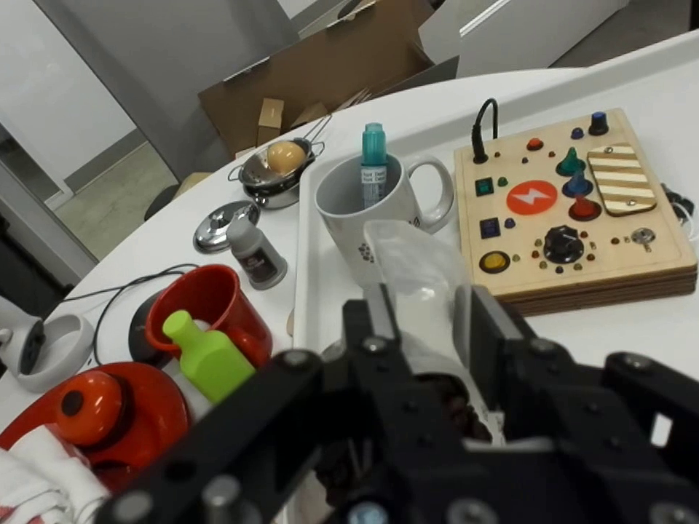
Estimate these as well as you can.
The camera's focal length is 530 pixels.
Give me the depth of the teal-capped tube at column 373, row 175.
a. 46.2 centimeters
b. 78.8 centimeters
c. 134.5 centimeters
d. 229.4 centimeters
a
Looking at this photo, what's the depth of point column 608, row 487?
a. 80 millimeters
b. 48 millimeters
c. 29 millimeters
a
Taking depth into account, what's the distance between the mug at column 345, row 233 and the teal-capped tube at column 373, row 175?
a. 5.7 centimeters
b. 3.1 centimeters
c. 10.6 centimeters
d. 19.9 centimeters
a
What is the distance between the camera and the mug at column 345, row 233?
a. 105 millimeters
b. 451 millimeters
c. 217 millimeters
b
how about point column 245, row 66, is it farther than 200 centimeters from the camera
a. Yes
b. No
b
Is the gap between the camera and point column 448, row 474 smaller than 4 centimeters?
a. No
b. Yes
a
